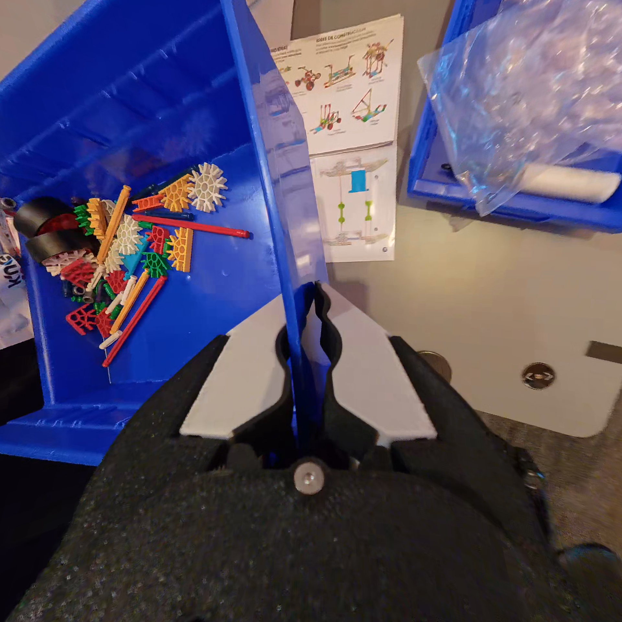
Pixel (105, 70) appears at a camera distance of 13.7 centimetres.
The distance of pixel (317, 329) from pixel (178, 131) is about 16.9 centimetres.
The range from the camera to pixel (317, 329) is 13.0 centimetres.
